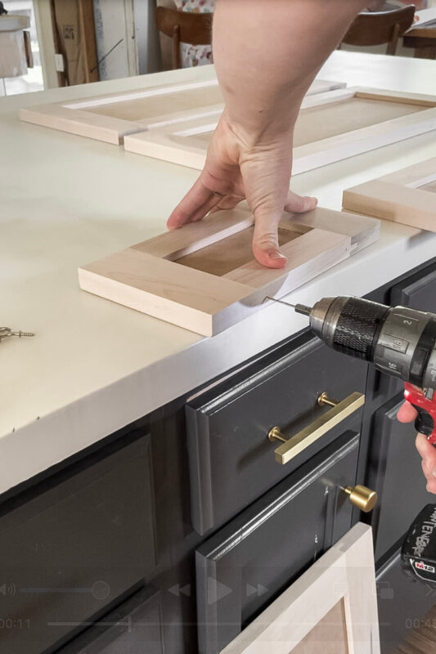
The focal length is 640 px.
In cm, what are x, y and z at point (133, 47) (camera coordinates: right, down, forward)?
(-48, -161, 369)

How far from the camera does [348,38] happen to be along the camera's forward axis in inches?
107

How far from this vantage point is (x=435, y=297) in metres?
0.79

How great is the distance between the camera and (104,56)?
382 cm

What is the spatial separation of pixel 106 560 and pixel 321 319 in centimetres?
27

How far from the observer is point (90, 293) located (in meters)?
0.56

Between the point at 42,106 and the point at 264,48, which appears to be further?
the point at 42,106

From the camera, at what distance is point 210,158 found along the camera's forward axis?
0.66 m

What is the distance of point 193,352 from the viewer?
0.50m

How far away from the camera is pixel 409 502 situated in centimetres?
92

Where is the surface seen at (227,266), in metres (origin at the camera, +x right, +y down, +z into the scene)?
(0.01, -0.06, 0.60)

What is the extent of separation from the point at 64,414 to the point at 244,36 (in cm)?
33

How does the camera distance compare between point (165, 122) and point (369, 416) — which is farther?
point (165, 122)

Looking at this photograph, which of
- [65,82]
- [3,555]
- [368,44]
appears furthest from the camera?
[65,82]

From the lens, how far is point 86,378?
1.48ft

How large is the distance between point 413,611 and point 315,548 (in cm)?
43

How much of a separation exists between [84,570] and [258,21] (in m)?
0.45

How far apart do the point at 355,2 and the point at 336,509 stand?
0.55 metres

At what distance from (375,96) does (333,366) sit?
2.37ft

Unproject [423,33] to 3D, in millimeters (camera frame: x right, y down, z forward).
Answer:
(1041, -1491, 3252)

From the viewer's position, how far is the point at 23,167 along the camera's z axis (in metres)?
0.89

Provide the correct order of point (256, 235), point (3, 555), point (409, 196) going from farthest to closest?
point (409, 196) → point (256, 235) → point (3, 555)

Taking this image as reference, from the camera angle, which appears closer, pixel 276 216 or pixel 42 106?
pixel 276 216
